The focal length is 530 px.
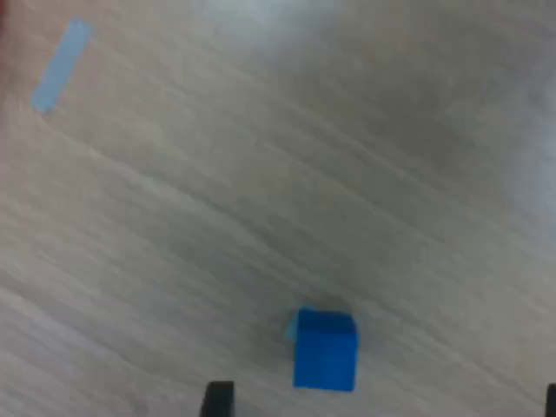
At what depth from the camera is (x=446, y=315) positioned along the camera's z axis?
24.4cm

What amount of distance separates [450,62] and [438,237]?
76mm

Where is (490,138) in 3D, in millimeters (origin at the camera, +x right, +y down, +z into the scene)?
(92, -31, 232)

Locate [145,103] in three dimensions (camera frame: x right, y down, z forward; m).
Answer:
(-0.058, -0.047, 0.234)

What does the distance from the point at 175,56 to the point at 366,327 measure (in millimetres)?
149

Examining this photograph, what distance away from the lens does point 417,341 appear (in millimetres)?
246

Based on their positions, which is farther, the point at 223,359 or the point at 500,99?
the point at 223,359

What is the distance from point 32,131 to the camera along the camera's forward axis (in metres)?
0.237

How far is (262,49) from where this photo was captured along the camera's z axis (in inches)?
9.04

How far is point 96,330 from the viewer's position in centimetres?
25.0

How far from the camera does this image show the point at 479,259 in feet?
0.786

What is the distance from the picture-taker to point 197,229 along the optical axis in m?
0.242

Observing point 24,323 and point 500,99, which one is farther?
point 24,323

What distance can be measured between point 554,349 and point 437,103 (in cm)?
12.5

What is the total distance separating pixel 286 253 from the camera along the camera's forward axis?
24.2 centimetres

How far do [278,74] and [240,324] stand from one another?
0.377ft

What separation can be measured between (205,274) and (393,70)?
123mm

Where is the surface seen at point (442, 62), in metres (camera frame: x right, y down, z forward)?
(0.070, -0.063, 0.228)

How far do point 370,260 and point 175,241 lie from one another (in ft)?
0.293

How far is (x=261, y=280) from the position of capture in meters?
0.244
